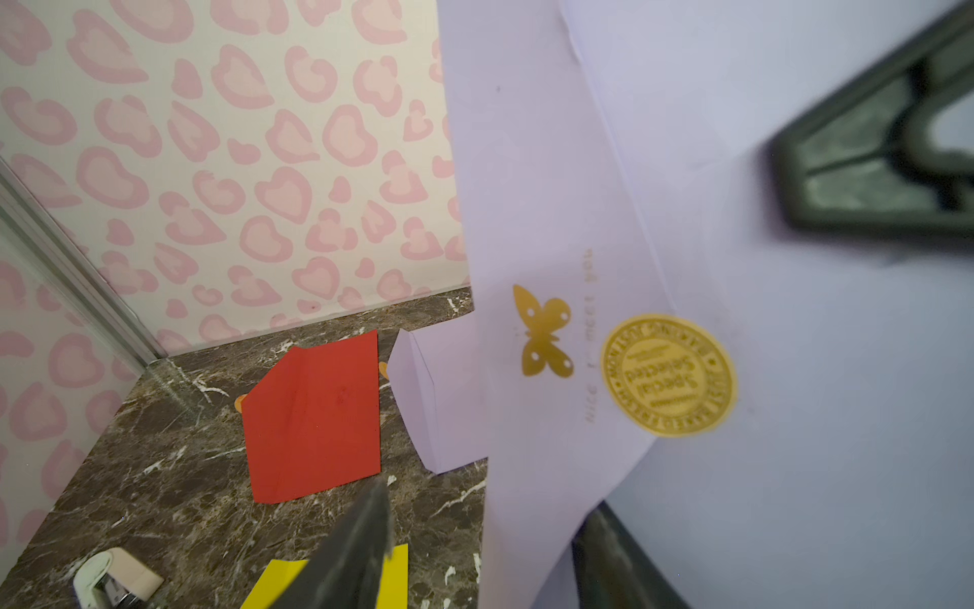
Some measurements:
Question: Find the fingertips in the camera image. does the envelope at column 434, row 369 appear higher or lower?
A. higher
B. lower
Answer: A

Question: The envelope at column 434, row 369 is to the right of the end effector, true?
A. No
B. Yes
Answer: A

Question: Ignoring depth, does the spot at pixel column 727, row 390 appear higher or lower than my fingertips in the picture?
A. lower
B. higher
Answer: B

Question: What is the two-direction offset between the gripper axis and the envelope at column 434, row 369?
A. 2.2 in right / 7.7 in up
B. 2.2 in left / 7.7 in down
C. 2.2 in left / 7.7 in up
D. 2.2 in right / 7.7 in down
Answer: B

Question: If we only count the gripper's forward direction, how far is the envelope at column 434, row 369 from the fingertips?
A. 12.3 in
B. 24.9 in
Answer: A

